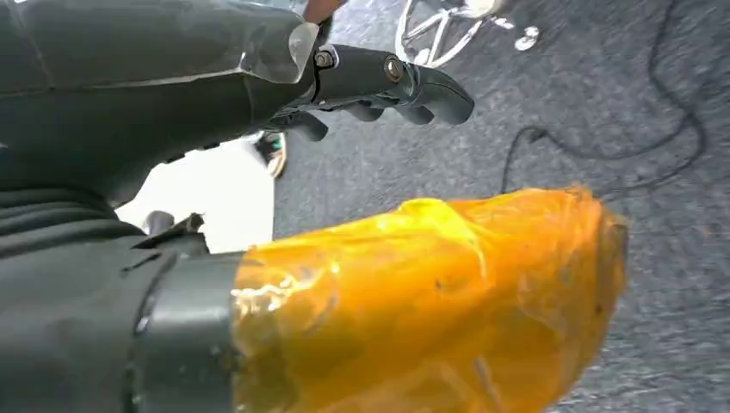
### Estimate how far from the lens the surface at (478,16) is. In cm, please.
Roughly 46.5 centimetres

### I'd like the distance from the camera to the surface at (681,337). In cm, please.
Roughly 28.3 centimetres

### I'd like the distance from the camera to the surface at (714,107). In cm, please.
Roughly 28.8 centimetres

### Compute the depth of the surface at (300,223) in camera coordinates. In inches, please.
Roughly 30.2 inches

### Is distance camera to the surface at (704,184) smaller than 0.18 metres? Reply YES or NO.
NO

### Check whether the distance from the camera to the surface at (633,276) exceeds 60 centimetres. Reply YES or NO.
NO

